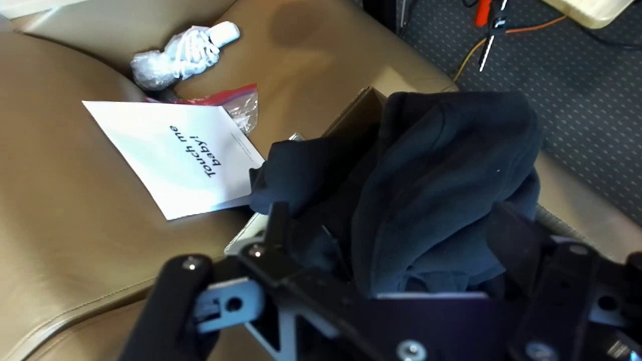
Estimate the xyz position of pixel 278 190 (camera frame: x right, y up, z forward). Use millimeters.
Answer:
(-59, -11, 490)

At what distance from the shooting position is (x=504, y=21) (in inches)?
48.38

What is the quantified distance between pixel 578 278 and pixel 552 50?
1.39 meters

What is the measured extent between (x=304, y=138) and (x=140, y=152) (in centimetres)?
31.1

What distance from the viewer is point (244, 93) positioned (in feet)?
2.68

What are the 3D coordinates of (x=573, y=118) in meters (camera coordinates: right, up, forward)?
(0.780, 0.198, 1.148)

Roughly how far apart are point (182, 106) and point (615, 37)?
132.7 centimetres

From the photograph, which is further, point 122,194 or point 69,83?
point 69,83

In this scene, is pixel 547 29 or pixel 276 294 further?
pixel 547 29

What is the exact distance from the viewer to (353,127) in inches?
20.58

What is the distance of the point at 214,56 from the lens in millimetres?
844

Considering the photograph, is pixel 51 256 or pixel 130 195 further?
pixel 130 195

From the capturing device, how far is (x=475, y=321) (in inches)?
3.49

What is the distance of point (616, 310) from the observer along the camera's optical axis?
11.3 cm

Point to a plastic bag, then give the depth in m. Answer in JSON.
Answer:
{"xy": [244, 111], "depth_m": 0.804}

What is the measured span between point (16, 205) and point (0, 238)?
0.04 meters

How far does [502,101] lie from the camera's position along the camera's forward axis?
291 millimetres

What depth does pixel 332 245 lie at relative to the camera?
1.580 ft
